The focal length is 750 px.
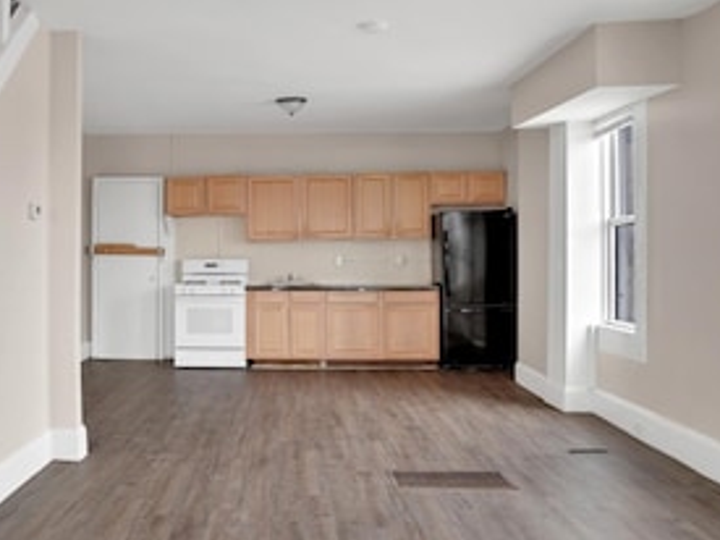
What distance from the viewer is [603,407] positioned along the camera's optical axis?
5767 mm

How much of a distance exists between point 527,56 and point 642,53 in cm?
85

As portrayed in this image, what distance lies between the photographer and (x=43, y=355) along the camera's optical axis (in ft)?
13.6

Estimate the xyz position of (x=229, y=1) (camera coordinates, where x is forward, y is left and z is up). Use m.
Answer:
(3.92, 0.71, 1.42)

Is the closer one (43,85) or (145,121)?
(43,85)

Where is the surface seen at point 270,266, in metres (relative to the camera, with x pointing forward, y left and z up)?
(8.64, 1.07, 0.04)

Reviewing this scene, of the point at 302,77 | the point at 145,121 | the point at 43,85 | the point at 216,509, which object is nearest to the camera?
the point at 216,509

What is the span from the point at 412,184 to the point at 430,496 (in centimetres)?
508

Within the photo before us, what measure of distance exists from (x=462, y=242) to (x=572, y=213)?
2.24 meters

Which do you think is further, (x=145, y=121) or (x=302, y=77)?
(x=145, y=121)

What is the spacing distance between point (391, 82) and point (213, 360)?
12.1 ft

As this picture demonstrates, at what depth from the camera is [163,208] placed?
27.5ft

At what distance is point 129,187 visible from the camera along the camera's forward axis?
8.42 metres

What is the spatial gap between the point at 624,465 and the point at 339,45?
3.08m

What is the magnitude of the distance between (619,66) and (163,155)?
538 cm

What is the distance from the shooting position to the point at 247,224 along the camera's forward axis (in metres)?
8.43

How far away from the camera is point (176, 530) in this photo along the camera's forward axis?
10.5 ft

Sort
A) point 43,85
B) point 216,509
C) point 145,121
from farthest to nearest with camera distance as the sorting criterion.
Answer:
1. point 145,121
2. point 43,85
3. point 216,509

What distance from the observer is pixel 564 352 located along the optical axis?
611cm

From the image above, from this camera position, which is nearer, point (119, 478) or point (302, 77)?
point (119, 478)

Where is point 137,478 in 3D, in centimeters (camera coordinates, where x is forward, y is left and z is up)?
(395, 123, -115)

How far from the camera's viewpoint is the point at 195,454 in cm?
448

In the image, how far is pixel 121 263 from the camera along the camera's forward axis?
8426 millimetres
